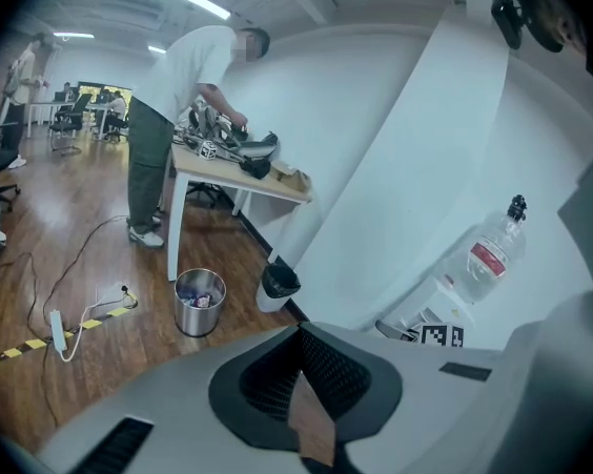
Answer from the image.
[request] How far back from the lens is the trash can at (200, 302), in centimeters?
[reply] Depth: 82.1 centimeters.
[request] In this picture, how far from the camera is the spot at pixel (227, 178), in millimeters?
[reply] Approximately 751 millimeters.
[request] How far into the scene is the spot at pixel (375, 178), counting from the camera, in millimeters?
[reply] It's about 774 millimeters away.
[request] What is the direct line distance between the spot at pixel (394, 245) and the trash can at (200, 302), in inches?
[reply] 44.5 inches or so.
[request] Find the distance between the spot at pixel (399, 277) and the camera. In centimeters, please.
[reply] That's 71.2 centimeters.
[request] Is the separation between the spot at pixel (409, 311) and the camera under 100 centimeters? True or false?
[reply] True
